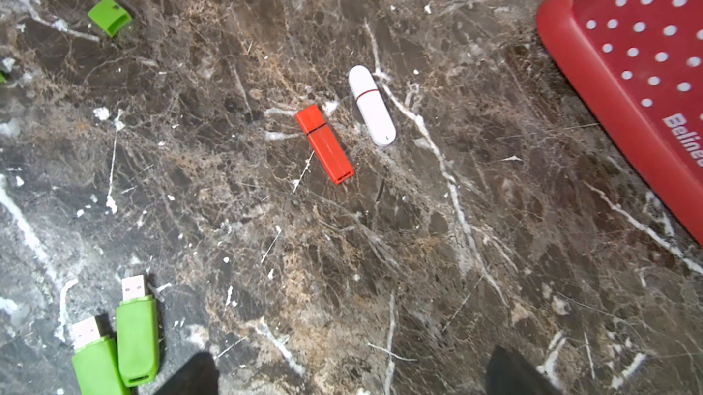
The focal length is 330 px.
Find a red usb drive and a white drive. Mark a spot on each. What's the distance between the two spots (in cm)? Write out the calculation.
Red usb drive: at (324, 143), depth ≈ 23.1 cm
White drive: at (373, 110), depth ≈ 24.3 cm
Difference across the image ≈ 4.2 cm
Depth difference = 24.3 - 23.1 = 1.2 cm
Distance = √(difference across the image² + depth difference²) = √(4.2² + 1.2²) = 4.4 cm
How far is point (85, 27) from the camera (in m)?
0.222
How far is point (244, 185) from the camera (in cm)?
22.3
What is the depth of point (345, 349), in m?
0.215
